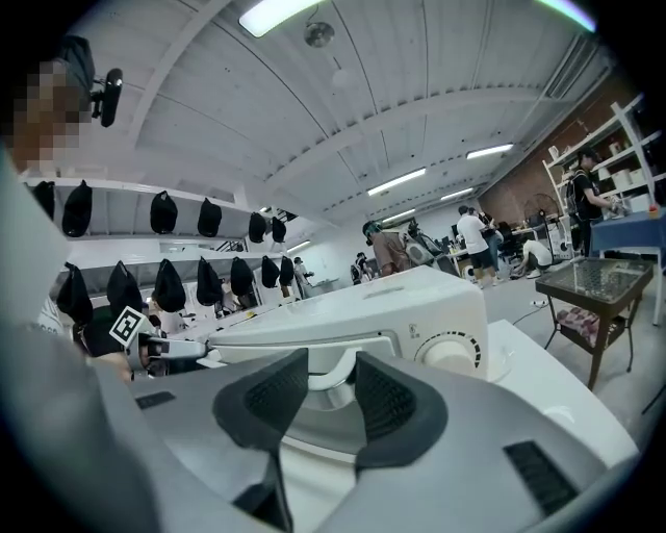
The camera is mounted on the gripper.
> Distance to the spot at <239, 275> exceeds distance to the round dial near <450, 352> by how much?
2.8 ft
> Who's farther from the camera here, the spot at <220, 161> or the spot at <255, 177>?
the spot at <255, 177>
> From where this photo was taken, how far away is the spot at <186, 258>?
2.3 ft
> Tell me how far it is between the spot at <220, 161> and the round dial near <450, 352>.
8.4 ft
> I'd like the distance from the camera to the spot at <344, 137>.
5.6 ft
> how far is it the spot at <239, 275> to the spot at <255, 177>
6.5 ft
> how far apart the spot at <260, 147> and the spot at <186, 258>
5.8 ft
